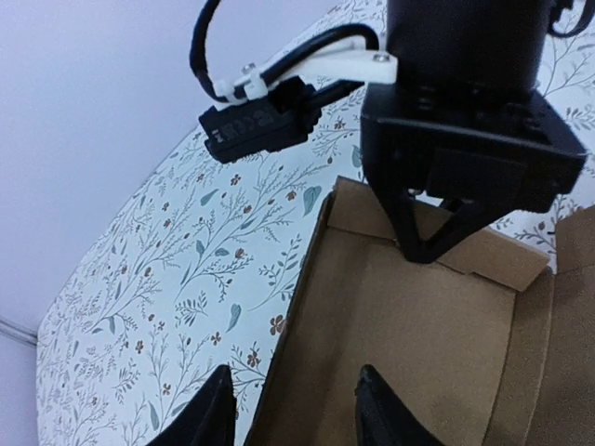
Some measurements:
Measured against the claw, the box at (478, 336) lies right.
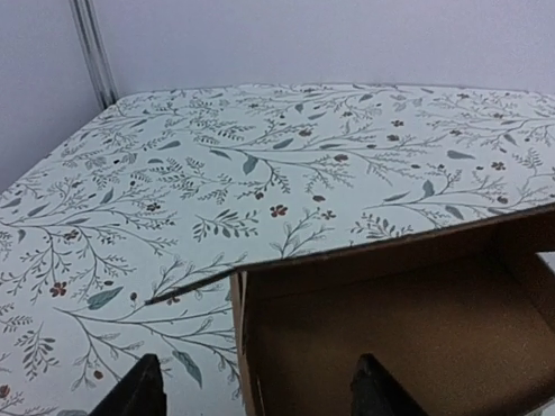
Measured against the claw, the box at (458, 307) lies right.
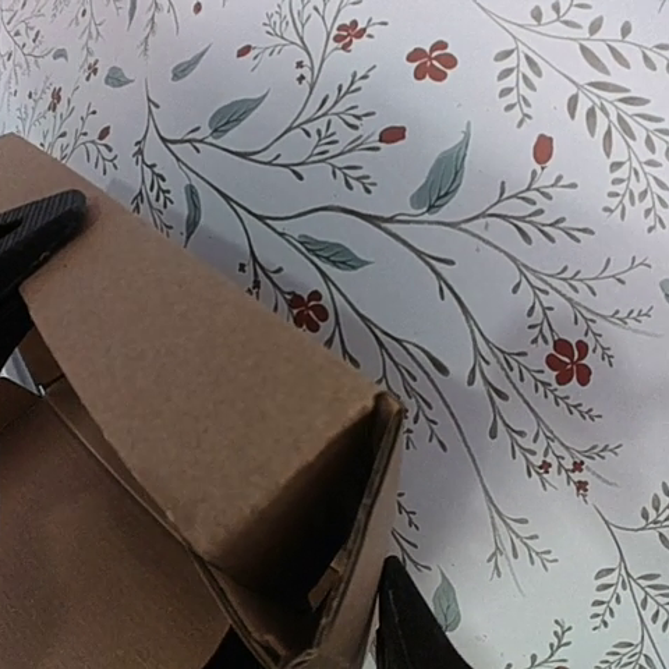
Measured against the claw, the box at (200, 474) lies left.
